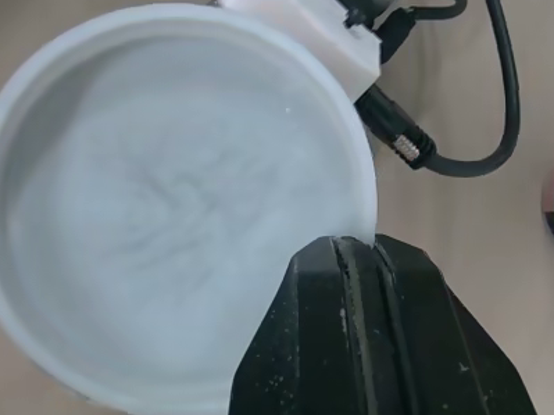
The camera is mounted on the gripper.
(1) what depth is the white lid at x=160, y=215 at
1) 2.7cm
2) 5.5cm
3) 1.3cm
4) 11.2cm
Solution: 4) 11.2cm
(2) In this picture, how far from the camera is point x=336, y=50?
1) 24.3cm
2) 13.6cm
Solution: 2) 13.6cm
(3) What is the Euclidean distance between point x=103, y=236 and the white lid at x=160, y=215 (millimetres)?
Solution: 12mm.
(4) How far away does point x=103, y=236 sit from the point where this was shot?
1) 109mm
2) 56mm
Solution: 1) 109mm
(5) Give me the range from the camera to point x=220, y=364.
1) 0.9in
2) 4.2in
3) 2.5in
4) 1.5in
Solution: 2) 4.2in
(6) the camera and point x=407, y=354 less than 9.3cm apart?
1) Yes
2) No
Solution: 1) Yes
